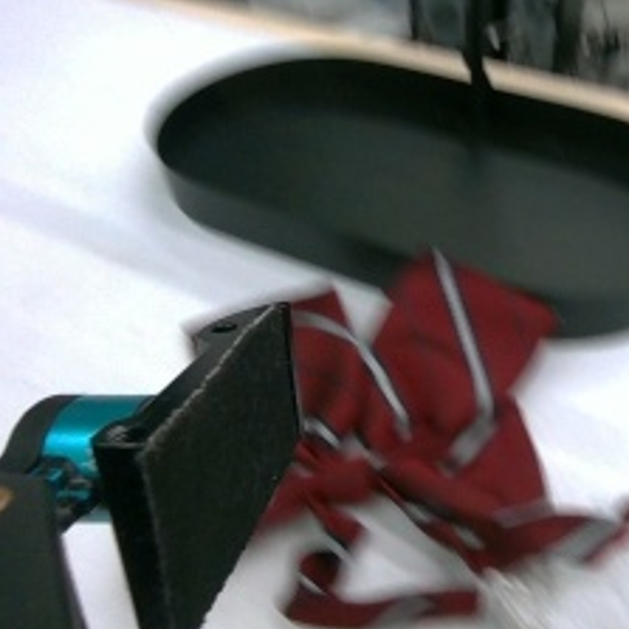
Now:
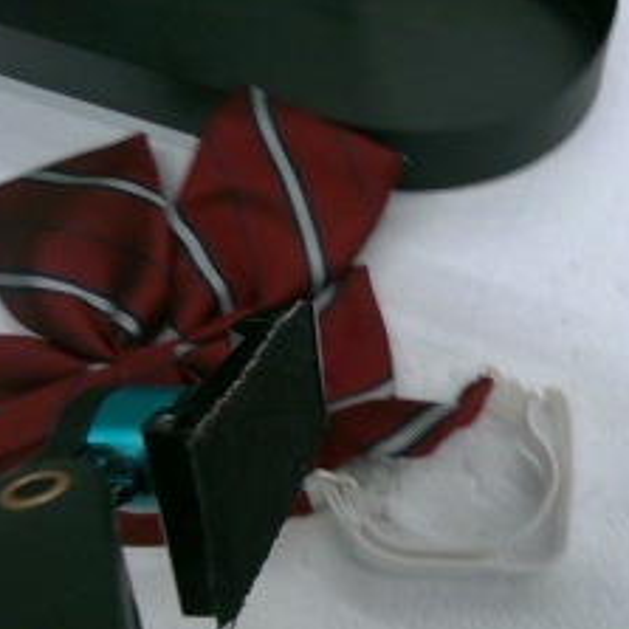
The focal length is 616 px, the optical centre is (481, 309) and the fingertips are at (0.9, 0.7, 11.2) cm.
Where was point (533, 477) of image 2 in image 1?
out of view
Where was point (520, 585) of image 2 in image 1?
out of view
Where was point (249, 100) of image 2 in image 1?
[433, 260]
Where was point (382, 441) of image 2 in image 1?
[544, 546]
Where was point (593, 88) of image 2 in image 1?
out of view
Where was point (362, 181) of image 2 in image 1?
[523, 332]
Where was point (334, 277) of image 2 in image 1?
[496, 411]
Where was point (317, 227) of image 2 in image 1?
[485, 367]
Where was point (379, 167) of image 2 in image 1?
[536, 321]
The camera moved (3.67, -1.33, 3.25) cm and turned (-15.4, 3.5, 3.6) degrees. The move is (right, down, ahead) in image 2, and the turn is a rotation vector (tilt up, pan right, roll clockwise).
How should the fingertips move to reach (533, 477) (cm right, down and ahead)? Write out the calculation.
Same point in image 1: out of view, so can't triangulate
Depth by eye ≈ 16.8 cm
Right of the camera = (x − centre x) × depth / focal length = (533 − 481) × 16.8 / 616 = 1.4 cm
Down from the camera = (y − centre y) × depth / focal length = (477 − 309) × 16.8 / 616 = 4.6 cm
From the fingertips = (right, down, depth) − fingertips = (1.4, 4.6, 16.8) − (0.9, 0.7, 11.2) = (0.5, 3.9, 5.6) cm
Between the fingers? no
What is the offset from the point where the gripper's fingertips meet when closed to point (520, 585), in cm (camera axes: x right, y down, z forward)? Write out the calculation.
Same point in image 1: out of view, so can't triangulate
Depth by eye ≈ 15.5 cm
Right of the camera = (x − centre x) × depth / focal length = (520 − 481) × 15.5 / 616 = 1.0 cm
Down from the camera = (y − centre y) × depth / focal length = (585 − 309) × 15.5 / 616 = 6.9 cm
From the fingertips = (right, down, depth) − fingertips = (1.0, 6.9, 15.5) − (0.9, 0.7, 11.2) = (0.1, 6.2, 4.3) cm
Between the fingers? no
